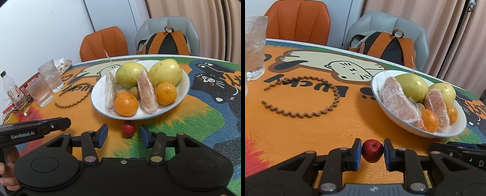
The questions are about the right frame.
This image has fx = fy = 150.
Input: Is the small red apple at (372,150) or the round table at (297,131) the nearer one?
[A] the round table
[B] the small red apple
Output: B
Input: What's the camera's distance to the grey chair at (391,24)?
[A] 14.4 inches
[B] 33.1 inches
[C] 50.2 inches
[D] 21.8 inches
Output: B
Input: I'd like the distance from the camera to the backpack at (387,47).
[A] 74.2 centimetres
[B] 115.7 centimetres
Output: A
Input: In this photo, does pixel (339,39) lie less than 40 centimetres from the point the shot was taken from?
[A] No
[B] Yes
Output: A
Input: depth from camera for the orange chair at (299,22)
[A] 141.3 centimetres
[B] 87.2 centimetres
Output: B
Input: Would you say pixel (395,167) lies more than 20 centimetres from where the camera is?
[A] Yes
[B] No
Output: B
